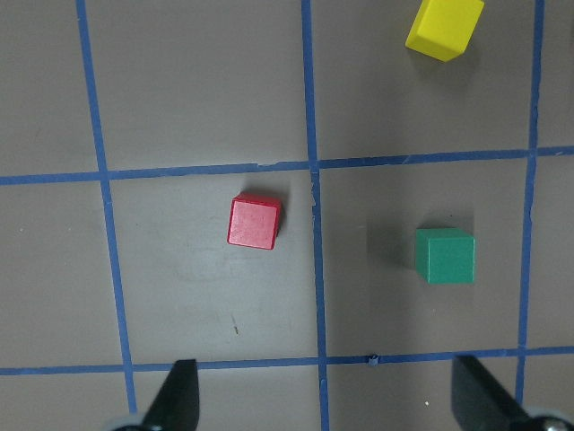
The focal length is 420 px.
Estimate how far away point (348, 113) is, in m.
0.452
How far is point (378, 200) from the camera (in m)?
0.469
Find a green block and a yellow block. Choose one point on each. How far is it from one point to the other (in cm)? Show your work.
Green block: at (445, 250), depth ≈ 42.5 cm
Yellow block: at (445, 22), depth ≈ 38.9 cm
Gap in the image plane ≈ 21.7 cm
Depth gap = 42.5 − 38.9 = 3.6 cm
Total distance = √(gap in the image plane² + depth gap²) = √(21.7² + 3.6²) = 22.0 cm
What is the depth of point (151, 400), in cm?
52.0
